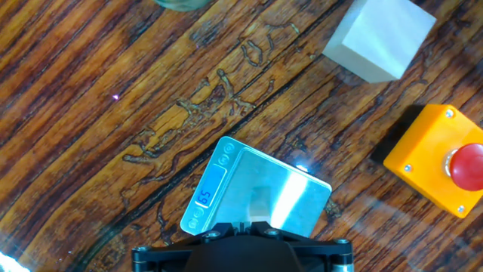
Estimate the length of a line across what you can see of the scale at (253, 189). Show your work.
True size: about 12.4 cm
Edges: (200, 181), (311, 232)
Size in pixels = sqrt((311 - 200)^2 + (232 - 181)^2) = 122 px
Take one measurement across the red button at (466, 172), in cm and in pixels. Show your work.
True size: about 3.6 cm
Edges: (466, 145), (466, 190)
Size in pixels = 190 - 145 = 45 px
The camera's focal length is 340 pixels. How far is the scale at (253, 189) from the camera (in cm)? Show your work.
Distance = focal length * true size / size in pixels = 340 * 12.4 / 122 = 34.6 cm
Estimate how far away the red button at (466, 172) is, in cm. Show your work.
Distance = focal length * true size / size in pixels = 340 * 3.6 / 45 = 27.2 cm
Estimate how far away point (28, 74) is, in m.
0.32
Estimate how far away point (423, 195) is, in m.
0.32
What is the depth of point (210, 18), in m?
0.33
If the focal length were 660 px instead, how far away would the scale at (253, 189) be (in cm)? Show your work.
Distance = focal length * true size / size in pixels = 660 * 12.4 / 122 = 67.1 cm
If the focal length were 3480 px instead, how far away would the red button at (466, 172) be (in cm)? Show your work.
Distance = focal length * true size / size in pixels = 3480 * 3.6 / 45 = 278.4 cm
